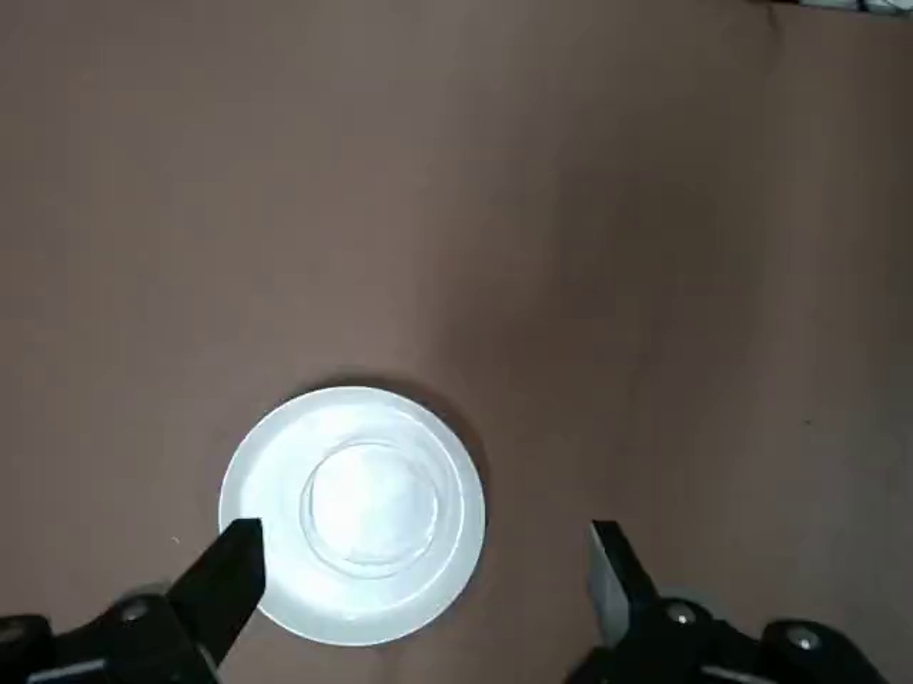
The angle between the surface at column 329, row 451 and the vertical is 86°.
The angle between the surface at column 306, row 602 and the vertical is 69°.
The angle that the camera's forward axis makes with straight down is 2°.
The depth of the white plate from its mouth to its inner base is 11 millimetres.
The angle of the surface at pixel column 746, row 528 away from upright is 90°.
